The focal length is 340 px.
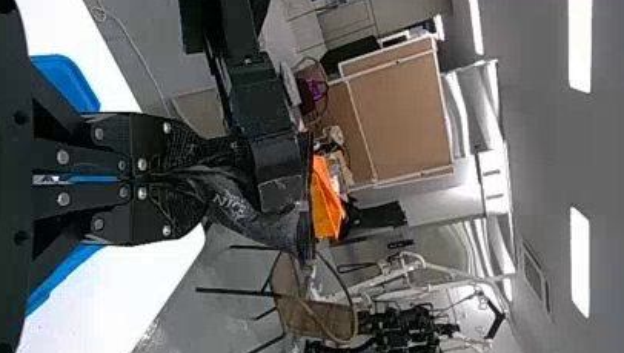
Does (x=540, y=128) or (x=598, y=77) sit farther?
(x=540, y=128)

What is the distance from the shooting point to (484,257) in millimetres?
4869

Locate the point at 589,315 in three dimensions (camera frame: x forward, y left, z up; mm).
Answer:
(3329, -2791, -1402)

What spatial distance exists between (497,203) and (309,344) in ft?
9.69

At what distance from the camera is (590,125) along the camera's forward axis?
2.77 m

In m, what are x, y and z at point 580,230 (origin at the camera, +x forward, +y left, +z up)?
(3.081, -2.501, -0.510)

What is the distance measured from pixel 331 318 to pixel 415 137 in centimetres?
223.6

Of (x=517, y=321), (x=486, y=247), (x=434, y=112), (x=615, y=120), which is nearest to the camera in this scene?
(x=615, y=120)

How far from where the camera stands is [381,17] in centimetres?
584.9

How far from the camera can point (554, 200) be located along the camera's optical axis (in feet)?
11.84

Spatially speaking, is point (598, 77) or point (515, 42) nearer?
point (598, 77)

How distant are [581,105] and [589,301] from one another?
1.96 metres

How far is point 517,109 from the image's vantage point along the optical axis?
13.417 feet

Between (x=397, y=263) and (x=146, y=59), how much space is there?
2895 mm

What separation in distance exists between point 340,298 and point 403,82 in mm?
2371

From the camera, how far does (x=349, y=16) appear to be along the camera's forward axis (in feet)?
19.05

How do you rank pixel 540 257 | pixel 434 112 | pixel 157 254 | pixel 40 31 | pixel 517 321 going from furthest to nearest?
pixel 517 321 → pixel 540 257 → pixel 434 112 → pixel 157 254 → pixel 40 31

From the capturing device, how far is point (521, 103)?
3940mm

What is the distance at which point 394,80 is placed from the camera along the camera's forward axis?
3319mm

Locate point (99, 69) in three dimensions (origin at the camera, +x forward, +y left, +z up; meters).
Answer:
(0.597, 0.383, 0.192)

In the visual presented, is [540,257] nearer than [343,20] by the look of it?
Yes

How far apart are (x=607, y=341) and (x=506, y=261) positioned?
175.5cm

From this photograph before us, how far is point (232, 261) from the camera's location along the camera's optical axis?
2.30m
